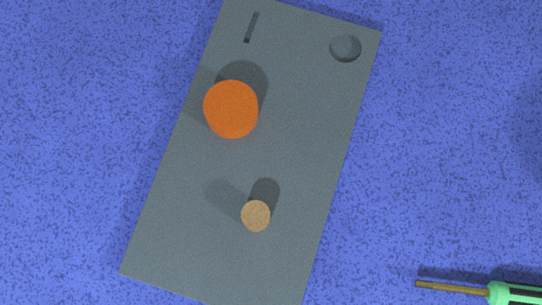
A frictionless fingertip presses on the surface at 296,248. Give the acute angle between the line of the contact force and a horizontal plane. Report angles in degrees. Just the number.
90
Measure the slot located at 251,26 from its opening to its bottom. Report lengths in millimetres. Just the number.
4
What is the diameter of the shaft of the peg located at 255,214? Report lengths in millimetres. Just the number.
18
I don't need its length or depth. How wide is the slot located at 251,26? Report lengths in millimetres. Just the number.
4
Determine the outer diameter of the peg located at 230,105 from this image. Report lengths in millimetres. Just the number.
36
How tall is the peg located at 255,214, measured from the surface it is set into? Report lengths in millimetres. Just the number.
16
